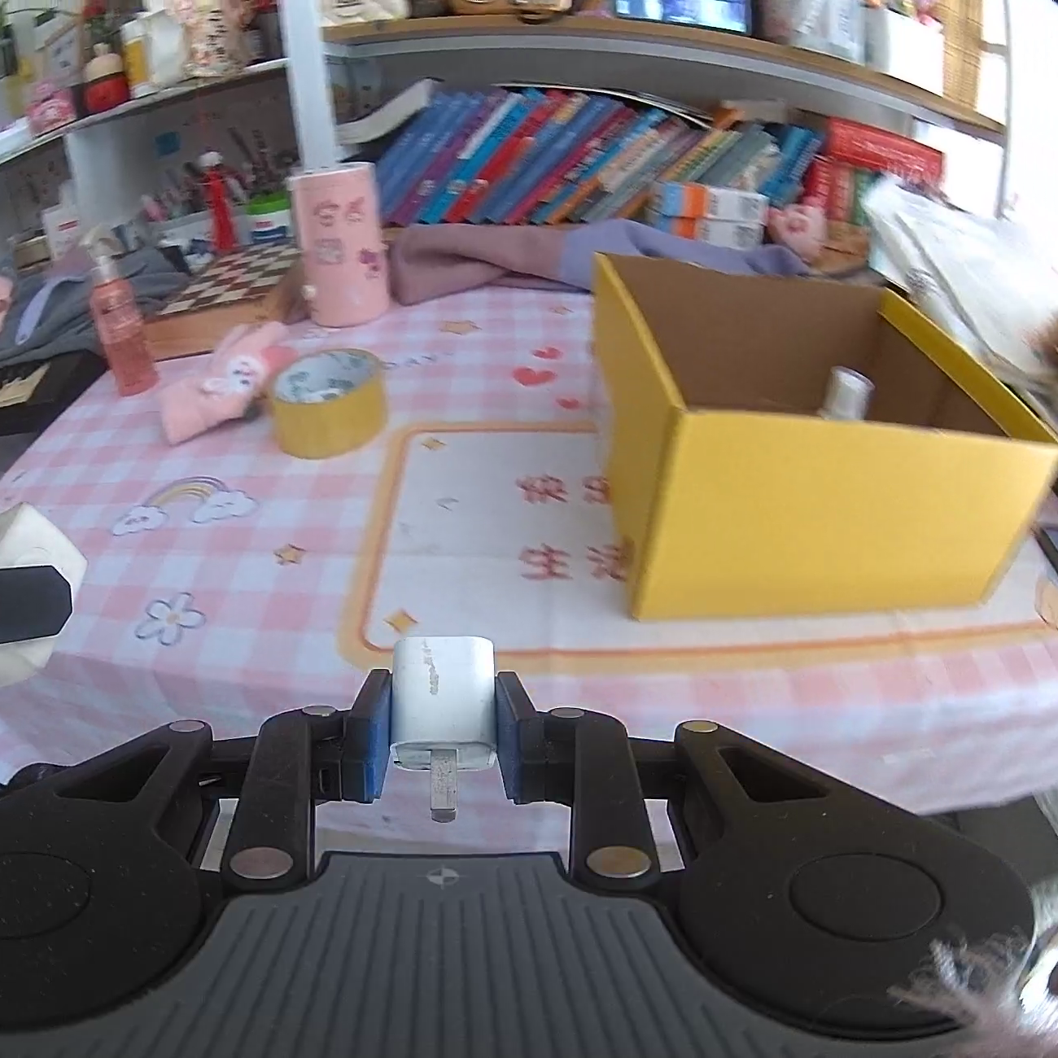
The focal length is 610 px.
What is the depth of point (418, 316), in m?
0.592
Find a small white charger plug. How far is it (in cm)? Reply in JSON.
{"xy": [444, 706], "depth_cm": 12.7}
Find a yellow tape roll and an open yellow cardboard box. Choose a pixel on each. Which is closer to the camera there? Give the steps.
Yellow tape roll: pixel (329, 404), depth ≈ 38.6 cm
Open yellow cardboard box: pixel (815, 495), depth ≈ 22.2 cm
Depths: 22.2 < 38.6
Closer to the camera: open yellow cardboard box
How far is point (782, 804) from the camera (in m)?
0.061
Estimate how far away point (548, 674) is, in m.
0.269
